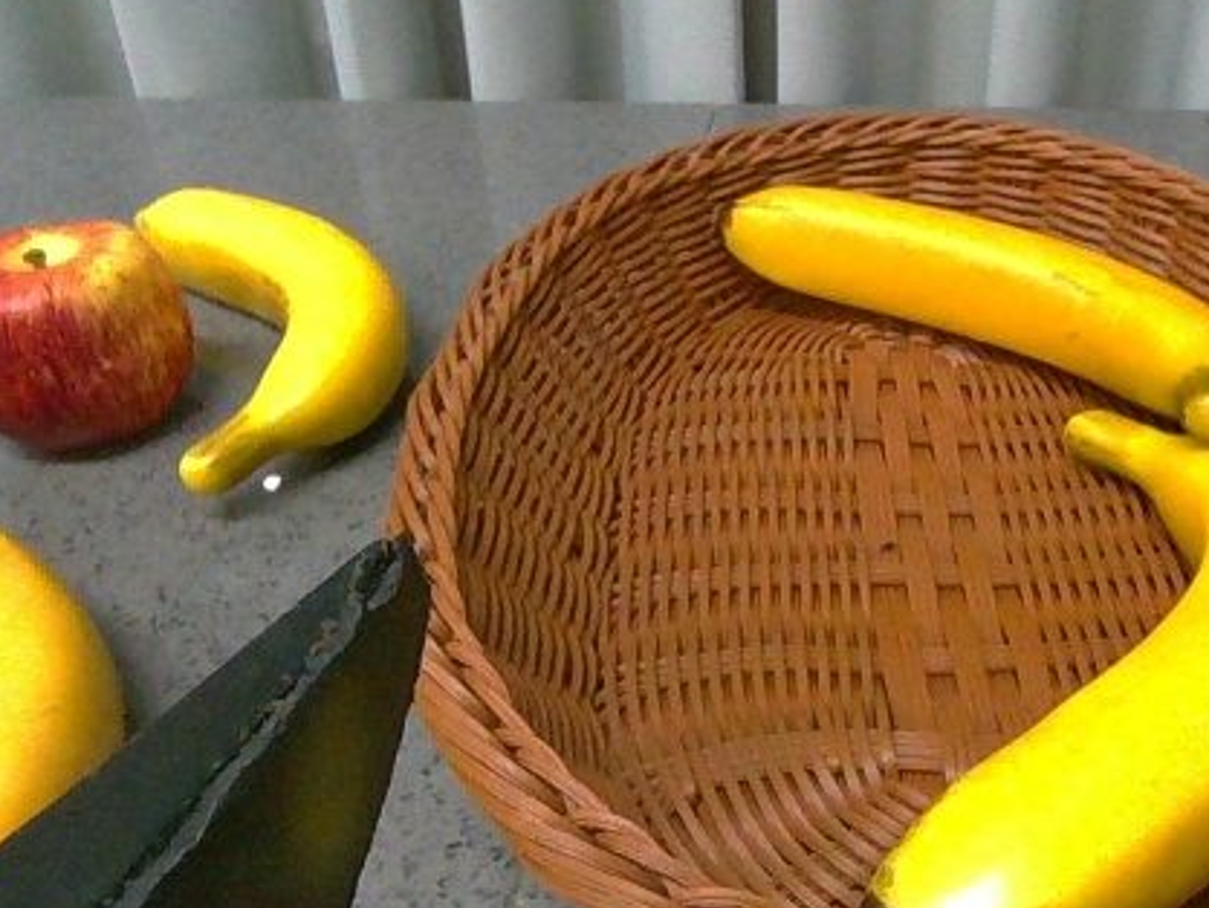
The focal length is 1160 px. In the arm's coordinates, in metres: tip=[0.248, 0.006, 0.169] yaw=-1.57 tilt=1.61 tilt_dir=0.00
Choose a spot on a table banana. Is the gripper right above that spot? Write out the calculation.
Table banana: pixel (1045, 299)
Going straight down, the gripper lands: below the image
Gap right in the image ~ 0.077 m
Gap up in the image ~ 0.244 m
Image right, in the arm's axes = (cos(yaw), sin(yaw)) = (cos(-1.57), sin(-1.57)) = (0.001, -1.000)
Image up, in the arm's axes = (-sin(yaw), cos(yaw)) = (1.000, 0.001)
Move = gap right * image right + gap up * image up = 0.077 * (0.001, -1.000) + 0.244 * (1.000, 0.001) = (0.244, -0.077) m
Goal = tip + move = (0.248, 0.006) + (0.244, -0.077) = (0.492, -0.071) m
Distance to move = sqrt(0.244**2 + (-0.077)**2) = 0.256 m
Lined up (within 0.02 m)? 0.256 >= 0.02, so no
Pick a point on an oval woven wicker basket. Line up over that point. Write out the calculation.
Oval woven wicker basket: pixel (770, 553)
Going straight down, the gripper lands: below the image
Gap right in the image ~ -0.010 m
Gap up in the image ~ 0.166 m
Image right, in the arm's axes = (cos(yaw), sin(yaw)) = (cos(-1.57), sin(-1.57)) = (0.001, -1.000)
Image up, in the arm's axes = (-sin(yaw), cos(yaw)) = (1.000, 0.001)
Move = gap right * image right + gap up * image up = -0.010 * (0.001, -1.000) + 0.166 * (1.000, 0.001) = (0.166, 0.010) m
Goal = tip + move = (0.248, 0.006) + (0.166, 0.010) = (0.414, 0.016) m
Distance to move = sqrt(0.166**2 + 0.010**2) = 0.166 m
Lined up before the move (within 0.02 m)? 0.166 >= 0.02, so no
